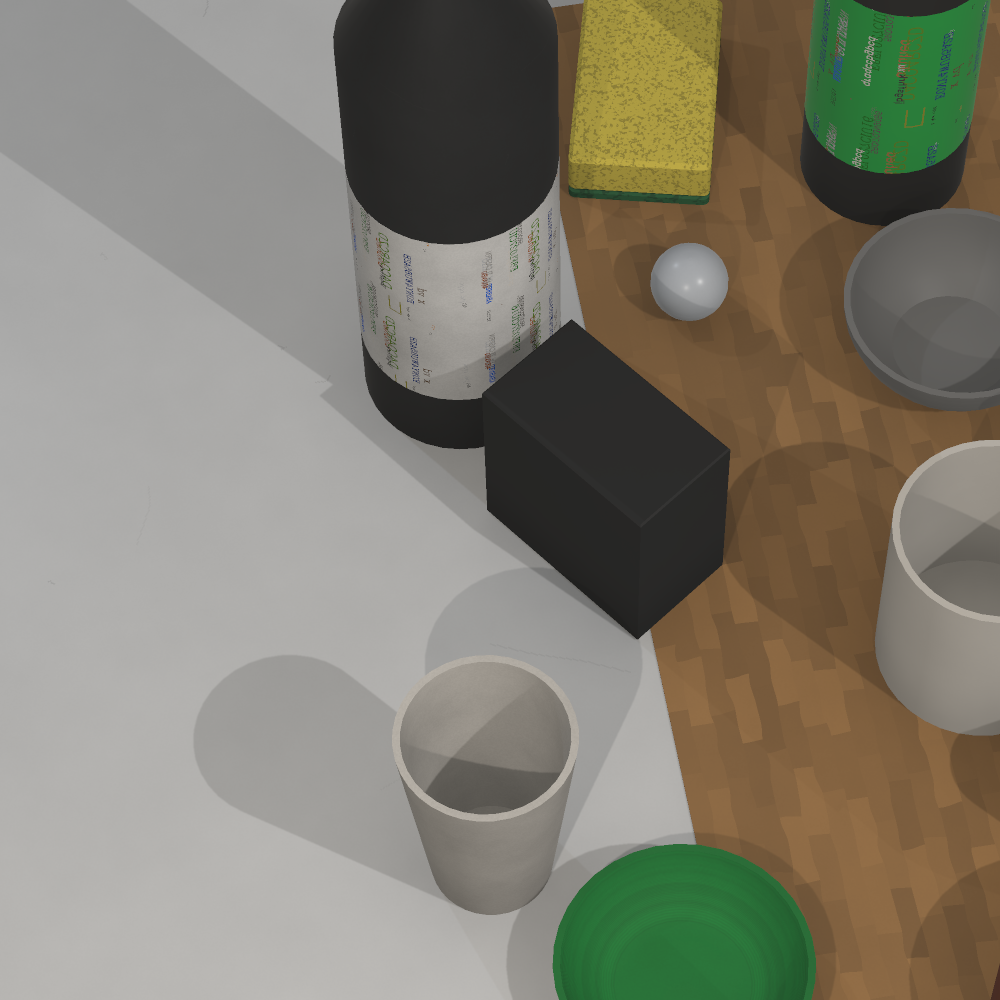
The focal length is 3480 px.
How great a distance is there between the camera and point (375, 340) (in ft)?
4.907

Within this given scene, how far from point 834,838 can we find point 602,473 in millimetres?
179

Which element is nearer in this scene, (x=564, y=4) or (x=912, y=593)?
(x=912, y=593)

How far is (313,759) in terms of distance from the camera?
1.458 metres

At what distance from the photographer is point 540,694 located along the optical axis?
1361 mm

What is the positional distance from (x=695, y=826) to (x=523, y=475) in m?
0.163

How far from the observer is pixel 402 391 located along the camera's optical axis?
1.511 metres

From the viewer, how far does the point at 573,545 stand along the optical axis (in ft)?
4.820

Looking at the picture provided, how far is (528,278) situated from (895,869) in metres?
0.287

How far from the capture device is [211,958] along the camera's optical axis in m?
1.412

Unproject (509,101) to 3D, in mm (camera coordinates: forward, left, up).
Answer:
(1340, -4, 153)

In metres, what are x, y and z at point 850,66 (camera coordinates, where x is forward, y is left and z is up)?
(1.507, -0.152, 0.188)

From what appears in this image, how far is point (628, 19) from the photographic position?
1.622m

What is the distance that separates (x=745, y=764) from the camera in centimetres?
145.2

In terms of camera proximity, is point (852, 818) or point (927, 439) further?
point (927, 439)

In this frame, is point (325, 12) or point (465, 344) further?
point (325, 12)

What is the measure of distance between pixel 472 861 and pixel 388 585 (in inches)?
6.97
